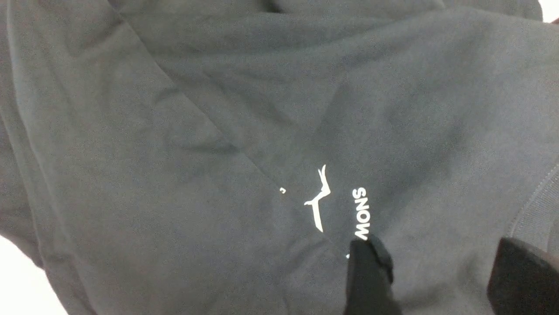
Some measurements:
Is point <290, 288> at less than 0.5m from the camera? Return a boolean.
true

Is point <203, 53> at less than 0.66m from the camera? Return a boolean.
true

Is point <281, 27> at less than 0.63m from the camera? Return a boolean.
true

Is point <386, 58> at less than 0.7m from the camera? Return a boolean.
true

Is point <281, 226> at less than 0.5m from the camera? Return a boolean.
true

Is point <336, 112> at less than 0.4m from the camera? Return a boolean.
true

How far away from the viewer does point <176, 82> sit? Round it. Tell me briefly.
Its depth is about 0.32m.

